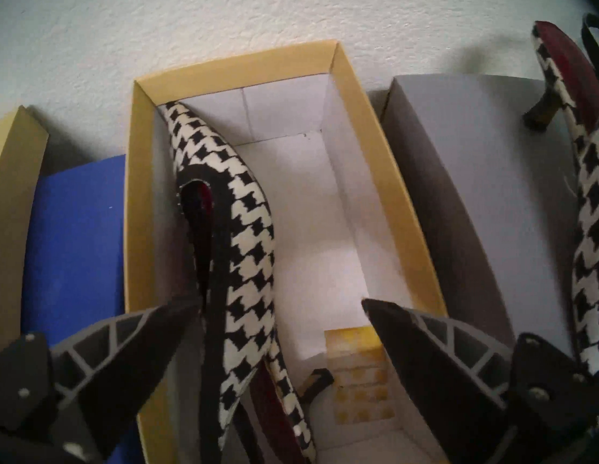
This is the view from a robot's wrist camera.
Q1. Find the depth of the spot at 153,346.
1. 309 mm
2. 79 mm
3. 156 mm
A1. 2. 79 mm

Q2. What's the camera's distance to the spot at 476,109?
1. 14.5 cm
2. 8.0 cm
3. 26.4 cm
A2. 1. 14.5 cm

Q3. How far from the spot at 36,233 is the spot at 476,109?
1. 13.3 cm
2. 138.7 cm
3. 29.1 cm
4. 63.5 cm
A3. 3. 29.1 cm

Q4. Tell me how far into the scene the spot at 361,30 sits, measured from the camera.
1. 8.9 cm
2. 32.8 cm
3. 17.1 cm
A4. 3. 17.1 cm

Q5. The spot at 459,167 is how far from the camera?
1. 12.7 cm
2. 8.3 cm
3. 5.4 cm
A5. 1. 12.7 cm

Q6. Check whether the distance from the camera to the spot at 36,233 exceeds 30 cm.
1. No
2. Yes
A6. 1. No

